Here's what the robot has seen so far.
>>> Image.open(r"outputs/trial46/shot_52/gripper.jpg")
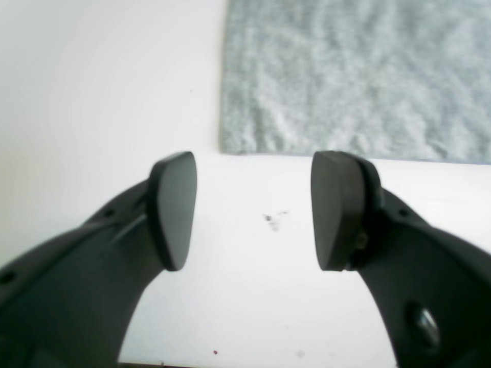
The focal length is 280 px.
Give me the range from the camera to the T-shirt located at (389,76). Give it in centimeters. 20.6 centimeters
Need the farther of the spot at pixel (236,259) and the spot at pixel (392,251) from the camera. the spot at pixel (236,259)
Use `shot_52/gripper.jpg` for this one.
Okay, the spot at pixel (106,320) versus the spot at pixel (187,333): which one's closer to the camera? the spot at pixel (106,320)
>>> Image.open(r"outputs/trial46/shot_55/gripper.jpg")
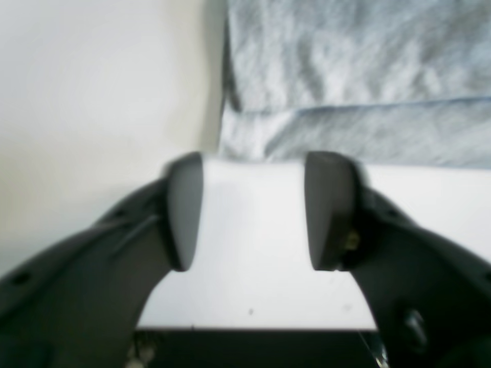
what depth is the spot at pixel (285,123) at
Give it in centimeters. 15.0 centimeters
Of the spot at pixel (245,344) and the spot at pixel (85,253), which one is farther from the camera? the spot at pixel (245,344)
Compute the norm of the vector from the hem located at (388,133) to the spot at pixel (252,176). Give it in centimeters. 7.8 centimeters
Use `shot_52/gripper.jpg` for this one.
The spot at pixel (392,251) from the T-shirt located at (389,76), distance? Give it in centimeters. 18.0 centimeters
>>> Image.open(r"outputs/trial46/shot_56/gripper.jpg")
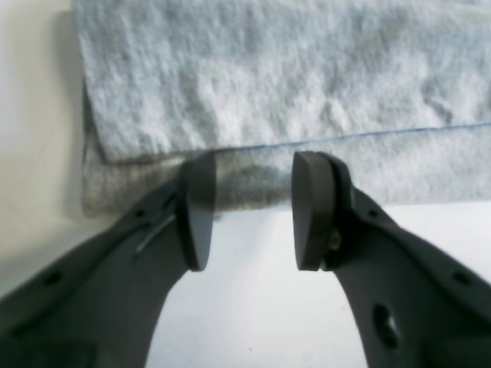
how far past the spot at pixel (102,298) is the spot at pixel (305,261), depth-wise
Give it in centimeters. 2.8 centimeters
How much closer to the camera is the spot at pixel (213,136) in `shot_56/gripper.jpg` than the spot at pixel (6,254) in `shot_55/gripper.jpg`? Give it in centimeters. 6.2 centimeters
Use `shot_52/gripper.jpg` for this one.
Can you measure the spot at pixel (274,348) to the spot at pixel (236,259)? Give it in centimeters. 6.1 centimeters
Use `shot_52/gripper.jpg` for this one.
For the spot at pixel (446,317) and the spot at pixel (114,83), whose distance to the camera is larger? the spot at pixel (114,83)
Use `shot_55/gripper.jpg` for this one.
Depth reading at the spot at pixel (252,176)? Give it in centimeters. 16.2 centimeters
